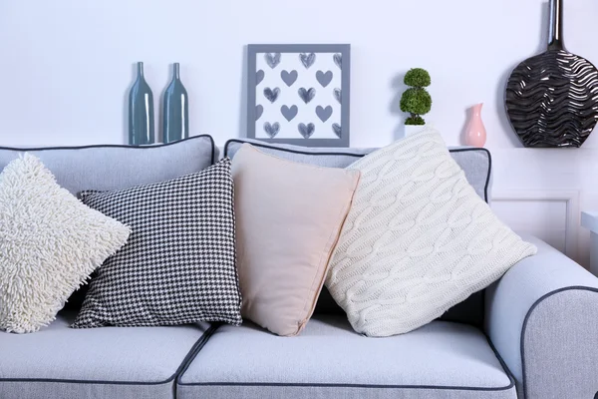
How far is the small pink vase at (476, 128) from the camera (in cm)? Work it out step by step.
Endpoints: (475, 104), (475, 147)
True size ≈ 15.9 cm
Size in the image = 147 − 104 = 43 px
Focal length ≈ 720 px
Depth = focal length × true size / size in the image = 720 × 15.9 / 43 = 266.2 cm
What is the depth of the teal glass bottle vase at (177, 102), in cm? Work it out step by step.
Endpoints: (175, 62), (175, 141)
True size ≈ 30.0 cm
Size in the image = 141 − 62 = 79 px
Depth = focal length × true size / size in the image = 720 × 30.0 / 79 = 273.4 cm
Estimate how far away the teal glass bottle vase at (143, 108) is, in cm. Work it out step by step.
Endpoints: (141, 61), (141, 145)
True size ≈ 31.8 cm
Size in the image = 145 − 61 = 84 px
Depth = focal length × true size / size in the image = 720 × 31.8 / 84 = 272.6 cm
